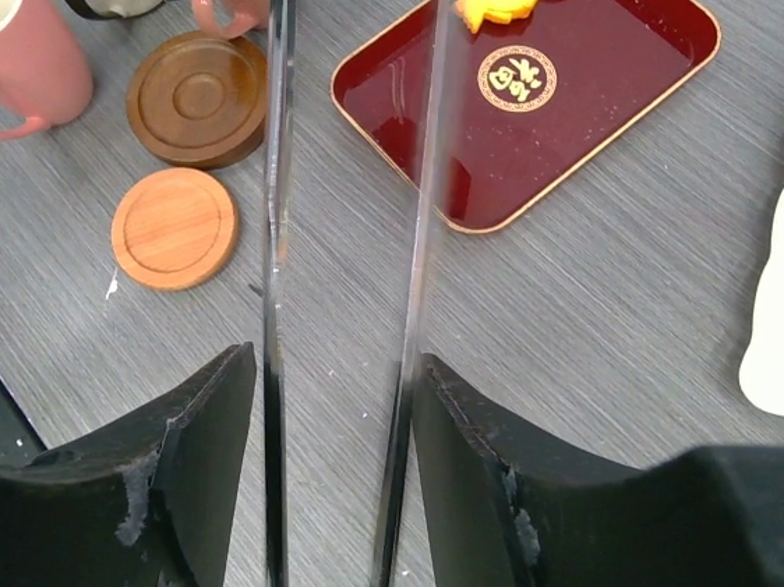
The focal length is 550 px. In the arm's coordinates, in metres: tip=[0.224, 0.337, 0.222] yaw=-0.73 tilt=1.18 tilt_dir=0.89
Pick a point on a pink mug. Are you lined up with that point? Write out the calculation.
Pink mug: at (38, 82)
Going straight down, the gripper lands at: (372, 424)
Error right in the picture ~ -0.221 m
Error up in the picture ~ 0.223 m
Picture right, in the arm's axes = (cos(yaw), sin(yaw)) = (cos(-0.73), sin(-0.73)) = (0.745, -0.667)
Picture up, in the arm's axes = (-sin(yaw), cos(yaw)) = (0.667, 0.745)
Move = error right * picture right + error up * picture up = -0.221 * (0.745, -0.667) + 0.223 * (0.667, 0.745) = (-0.016, 0.314) m
Target = tip + move = (0.224, 0.337) + (-0.016, 0.314) = (0.208, 0.651) m
Length of the move = sqrt((-0.016)**2 + 0.314**2) = 0.314 m
Lined up (within 0.02 m)? 0.314 >= 0.02, so no
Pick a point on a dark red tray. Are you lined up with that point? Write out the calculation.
Dark red tray: at (614, 41)
Going straight down, the gripper lands at: (372, 424)
Error right in the picture ~ 0.180 m
Error up in the picture ~ 0.270 m
Picture right, in the arm's axes = (cos(yaw), sin(yaw)) = (cos(-0.73), sin(-0.73)) = (0.745, -0.667)
Picture up, in the arm's axes = (-sin(yaw), cos(yaw)) = (0.667, 0.745)
Move = error right * picture right + error up * picture up = 0.180 * (0.745, -0.667) + 0.270 * (0.667, 0.745) = (0.314, 0.081) m
Target = tip + move = (0.224, 0.337) + (0.314, 0.081) = (0.538, 0.418) m
Length of the move = sqrt(0.314**2 + 0.081**2) = 0.324 m
Lined up (within 0.02 m)? 0.324 >= 0.02, so no
